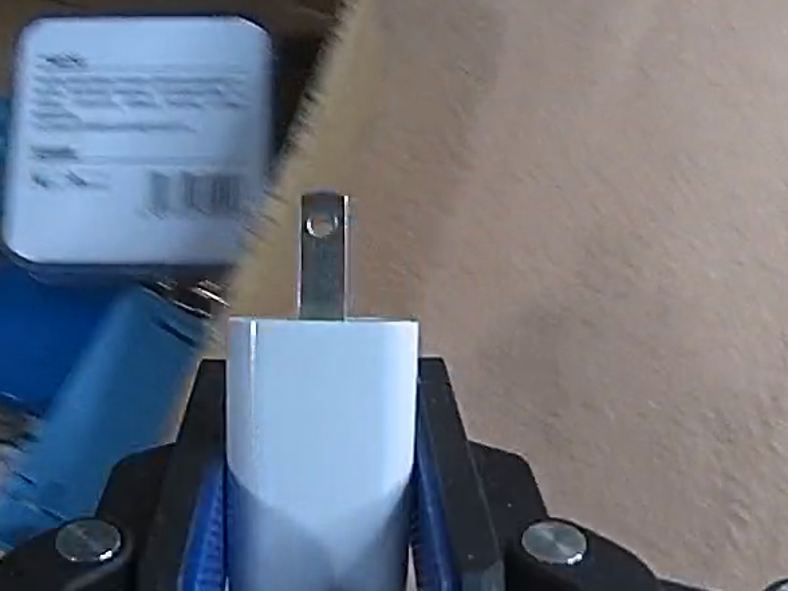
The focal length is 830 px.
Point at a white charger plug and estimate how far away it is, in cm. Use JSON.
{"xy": [318, 387], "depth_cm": 9.5}
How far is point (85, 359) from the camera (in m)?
0.198
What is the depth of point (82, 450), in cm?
18.7
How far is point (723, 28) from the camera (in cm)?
24.4
